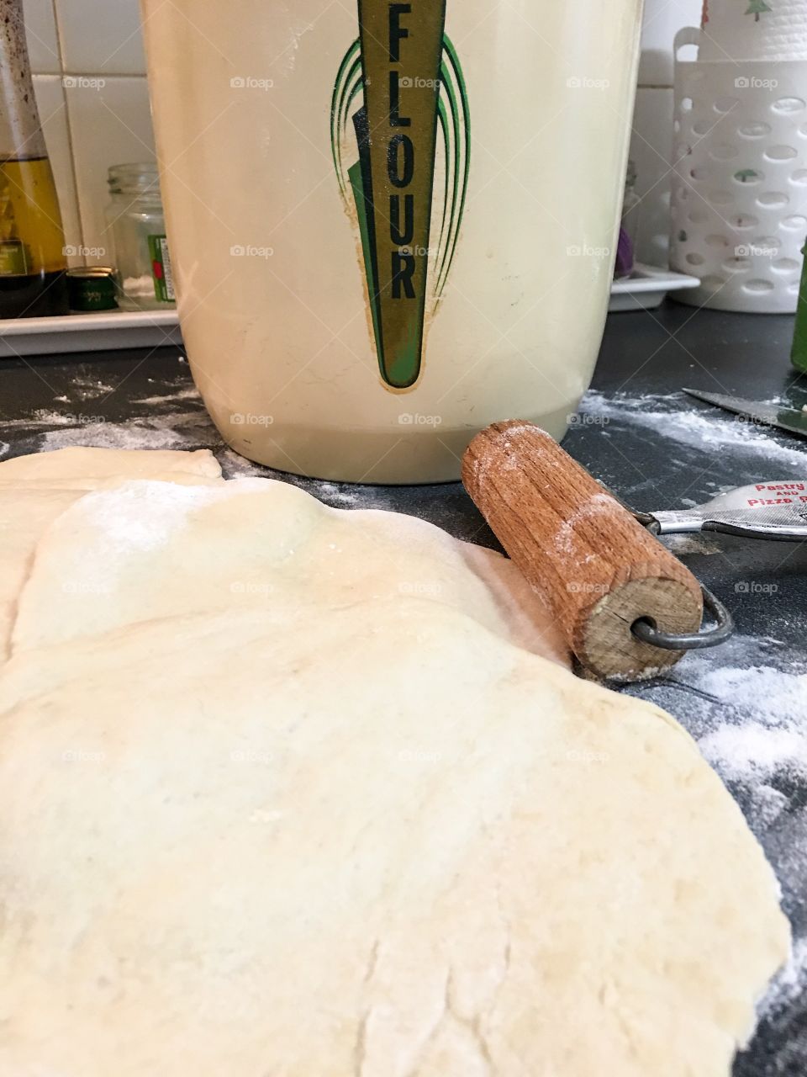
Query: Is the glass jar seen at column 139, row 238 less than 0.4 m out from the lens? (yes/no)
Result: no
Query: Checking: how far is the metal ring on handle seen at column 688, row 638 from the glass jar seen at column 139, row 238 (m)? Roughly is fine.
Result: 0.46 m
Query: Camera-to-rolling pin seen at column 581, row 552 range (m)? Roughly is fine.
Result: 0.43 m
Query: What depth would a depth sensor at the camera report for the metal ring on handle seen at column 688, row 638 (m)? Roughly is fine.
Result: 0.42 m
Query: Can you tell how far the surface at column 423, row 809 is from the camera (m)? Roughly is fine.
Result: 0.38 m
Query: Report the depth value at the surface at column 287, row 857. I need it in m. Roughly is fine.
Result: 0.37 m
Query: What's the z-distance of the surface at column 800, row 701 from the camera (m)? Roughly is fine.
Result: 0.43 m
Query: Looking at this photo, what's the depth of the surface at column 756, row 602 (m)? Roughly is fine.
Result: 0.47 m
